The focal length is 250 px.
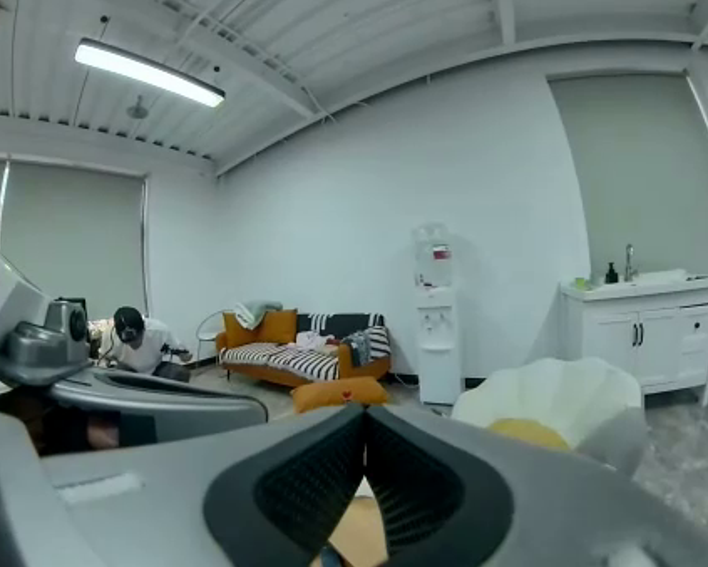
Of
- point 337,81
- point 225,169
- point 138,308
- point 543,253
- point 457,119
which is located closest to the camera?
point 543,253

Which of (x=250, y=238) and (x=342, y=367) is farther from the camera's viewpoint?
(x=250, y=238)

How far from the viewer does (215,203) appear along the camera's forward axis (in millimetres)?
3259

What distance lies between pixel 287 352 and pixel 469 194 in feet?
6.486

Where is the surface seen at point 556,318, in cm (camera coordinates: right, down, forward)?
(142.6, 25.4, 147.9)

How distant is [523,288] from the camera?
1600mm

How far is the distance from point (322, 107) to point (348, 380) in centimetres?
243.9

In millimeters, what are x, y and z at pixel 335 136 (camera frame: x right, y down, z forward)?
(-193, -1467, 2309)

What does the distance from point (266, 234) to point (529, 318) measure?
274.0 centimetres

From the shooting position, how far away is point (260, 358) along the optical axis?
6.931 feet

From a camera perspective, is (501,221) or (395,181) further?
(395,181)

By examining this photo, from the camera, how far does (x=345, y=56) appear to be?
169.3cm

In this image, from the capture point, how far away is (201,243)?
10.146 ft

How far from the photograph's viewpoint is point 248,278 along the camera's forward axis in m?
3.075

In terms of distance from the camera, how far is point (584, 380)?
2.768ft

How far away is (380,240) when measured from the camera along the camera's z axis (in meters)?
2.151

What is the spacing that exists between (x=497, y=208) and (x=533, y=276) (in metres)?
0.561

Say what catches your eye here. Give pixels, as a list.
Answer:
- drawer [345,541]
